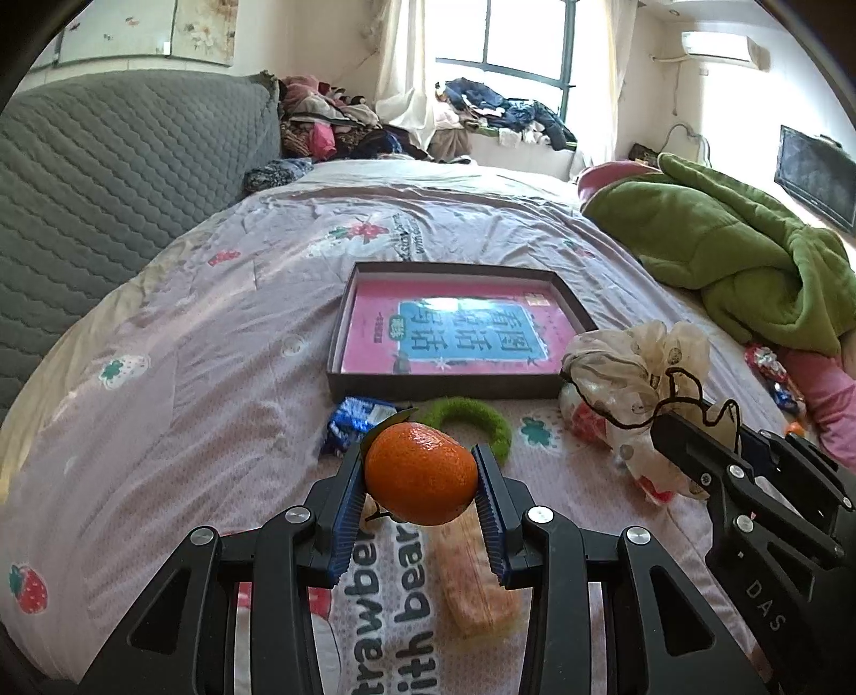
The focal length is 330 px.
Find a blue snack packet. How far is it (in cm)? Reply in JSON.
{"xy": [351, 420], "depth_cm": 25.6}
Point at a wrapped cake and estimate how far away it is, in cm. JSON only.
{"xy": [474, 583], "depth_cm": 15.7}
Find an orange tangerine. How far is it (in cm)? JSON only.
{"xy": [421, 473], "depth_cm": 9.4}
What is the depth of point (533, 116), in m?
2.132
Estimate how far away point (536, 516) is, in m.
0.076
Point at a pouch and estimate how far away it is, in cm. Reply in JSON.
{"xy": [634, 375], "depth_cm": 12.2}
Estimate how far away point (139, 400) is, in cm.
25.8
